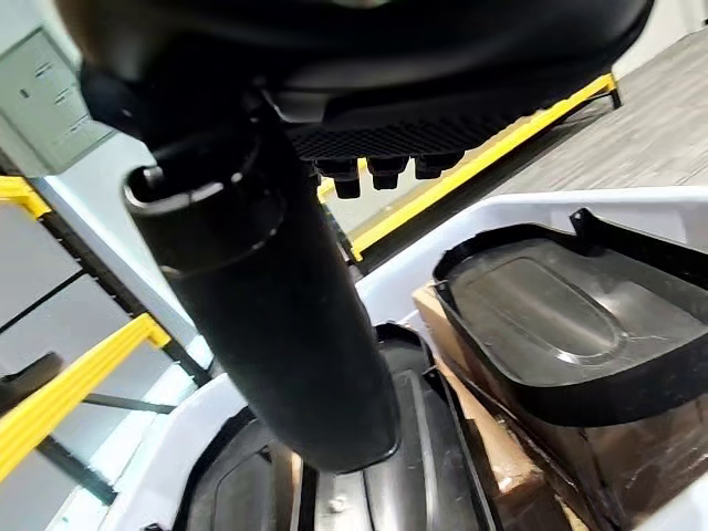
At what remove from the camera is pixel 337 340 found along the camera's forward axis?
6.8 cm

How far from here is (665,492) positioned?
0.547 ft

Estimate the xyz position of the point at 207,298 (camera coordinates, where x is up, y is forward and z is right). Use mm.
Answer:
(-4, 58, -25)

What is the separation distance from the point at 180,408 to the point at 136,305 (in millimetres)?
572

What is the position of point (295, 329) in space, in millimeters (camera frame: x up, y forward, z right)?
(-10, 63, -11)

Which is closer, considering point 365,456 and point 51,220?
point 365,456

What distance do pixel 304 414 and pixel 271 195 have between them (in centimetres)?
4.8

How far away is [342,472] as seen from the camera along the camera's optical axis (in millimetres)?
90

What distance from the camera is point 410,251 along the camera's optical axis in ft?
1.372

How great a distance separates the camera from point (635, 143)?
1.400 m

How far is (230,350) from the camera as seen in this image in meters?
0.065

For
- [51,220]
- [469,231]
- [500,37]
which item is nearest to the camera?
[500,37]

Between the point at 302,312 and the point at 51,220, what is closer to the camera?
the point at 302,312

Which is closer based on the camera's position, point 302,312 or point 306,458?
point 302,312

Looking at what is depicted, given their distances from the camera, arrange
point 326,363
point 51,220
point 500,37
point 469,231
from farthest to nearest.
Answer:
point 51,220 → point 469,231 → point 326,363 → point 500,37

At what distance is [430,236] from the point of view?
1.367ft

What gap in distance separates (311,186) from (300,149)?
11 millimetres

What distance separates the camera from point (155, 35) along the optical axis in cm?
4.1

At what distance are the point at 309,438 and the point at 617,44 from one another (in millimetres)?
91

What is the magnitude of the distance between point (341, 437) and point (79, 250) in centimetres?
92.3

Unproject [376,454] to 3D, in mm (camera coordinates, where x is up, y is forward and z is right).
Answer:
(-47, 86, 6)

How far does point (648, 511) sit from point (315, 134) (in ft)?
0.808

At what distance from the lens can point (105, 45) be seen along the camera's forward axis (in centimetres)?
4.1
